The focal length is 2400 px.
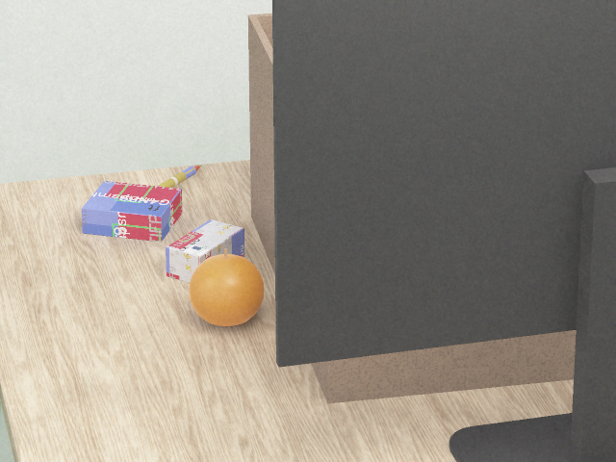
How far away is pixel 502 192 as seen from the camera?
1868 millimetres

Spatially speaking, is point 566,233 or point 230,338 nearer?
point 566,233

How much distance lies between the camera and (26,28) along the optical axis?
2792mm

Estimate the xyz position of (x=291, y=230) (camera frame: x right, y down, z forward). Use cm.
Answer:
(-1.3, 0.0, 183.5)

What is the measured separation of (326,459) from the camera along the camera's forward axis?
2026mm

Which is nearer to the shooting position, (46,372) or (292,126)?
(292,126)

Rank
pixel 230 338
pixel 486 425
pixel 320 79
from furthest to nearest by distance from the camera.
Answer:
pixel 230 338, pixel 486 425, pixel 320 79

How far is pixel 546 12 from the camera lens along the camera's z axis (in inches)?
71.38

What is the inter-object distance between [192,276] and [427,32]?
1.698 ft

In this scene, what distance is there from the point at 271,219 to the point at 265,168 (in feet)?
0.172

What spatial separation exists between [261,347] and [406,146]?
0.432m

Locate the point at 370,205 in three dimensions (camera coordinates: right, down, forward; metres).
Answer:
(0.048, -0.020, 1.843)

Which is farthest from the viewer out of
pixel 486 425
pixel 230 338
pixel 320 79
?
pixel 230 338

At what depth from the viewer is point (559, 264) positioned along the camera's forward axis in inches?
75.13

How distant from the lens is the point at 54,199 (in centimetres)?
250.9

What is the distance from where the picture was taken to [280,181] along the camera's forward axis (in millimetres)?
1815

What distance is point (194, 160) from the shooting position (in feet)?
9.551

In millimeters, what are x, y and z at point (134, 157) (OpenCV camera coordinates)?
(-209, -89, 2891)

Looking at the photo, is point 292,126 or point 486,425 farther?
point 486,425

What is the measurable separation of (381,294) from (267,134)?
1.557ft

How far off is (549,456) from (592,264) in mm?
207

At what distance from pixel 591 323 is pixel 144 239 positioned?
0.645 m

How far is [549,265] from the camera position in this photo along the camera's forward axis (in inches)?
75.04
